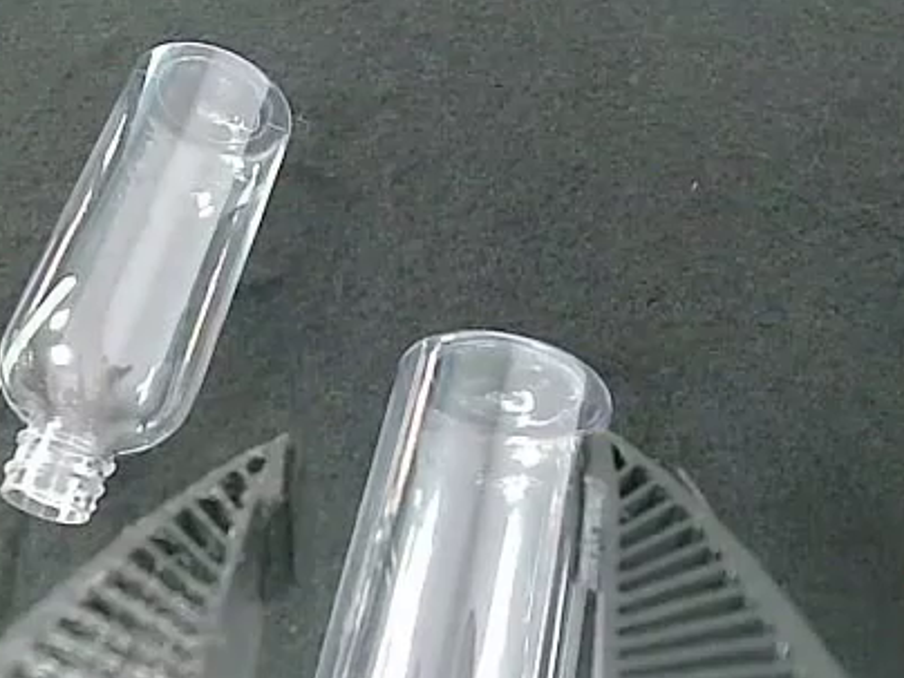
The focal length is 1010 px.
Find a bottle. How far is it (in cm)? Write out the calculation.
Location: (159, 222)
Opposite edges: (41, 515), (226, 51)
Apparent size = sqrt((226 - 41)^2 + (515 - 51)^2) = 500 px
True size: about 11.0 cm
Distance = focal length * true size / apparent size = 1010 * 11.0 / 500 = 22.2 cm
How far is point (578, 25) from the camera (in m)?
0.264
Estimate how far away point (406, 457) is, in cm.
17.6
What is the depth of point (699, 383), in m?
0.206
